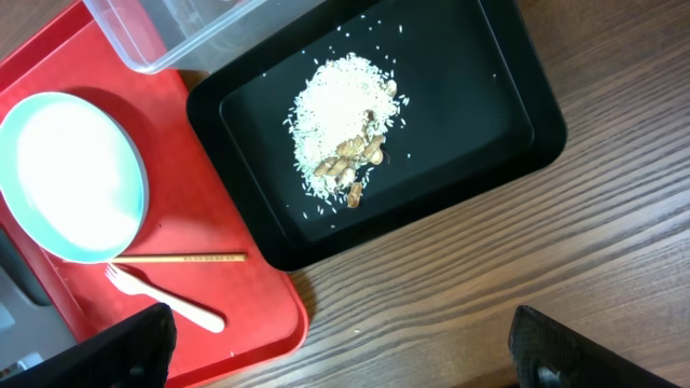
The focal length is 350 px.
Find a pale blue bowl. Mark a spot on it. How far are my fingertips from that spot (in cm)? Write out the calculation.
Where the fingertips would meet: at (340, 322), depth ≈ 9.5 cm
Pale blue bowl: at (127, 198), depth ≈ 37.8 cm
Ahead = object depth - fingertip depth = 37.8 - 9.5 = 28.3 cm
Right of the fingertips ≈ -23.2 cm
Down from the fingertips ≈ -2.9 cm
Distance = √(ahead² + right² + down²) = √(28.3² + (-23.2)² + (-2.9)²) = 36.7 cm
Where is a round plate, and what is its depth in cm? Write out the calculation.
Pixel: (72, 174)
Edge pixels: (73, 96), (73, 261)
Size in pixels = 261 - 96 = 165 px
Actual size ≈ 18.3 cm
Distance = focal length · actual size / size in pixels = 350 · 18.3 / 165 = 38.8 cm
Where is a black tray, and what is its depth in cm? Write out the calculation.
Pixel: (482, 135)
Edge pixels: (219, 174), (529, 44)
Size in pixels = √((529 - 219)² + (174 - 44)²) = 336 px
Actual size ≈ 26.9 cm
Distance = focal length · actual size / size in pixels = 350 · 26.9 / 336 = 28.0 cm
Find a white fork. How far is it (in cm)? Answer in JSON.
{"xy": [127, 283], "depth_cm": 40.6}
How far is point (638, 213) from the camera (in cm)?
29.0
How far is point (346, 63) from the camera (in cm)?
30.4
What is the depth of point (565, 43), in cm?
27.3
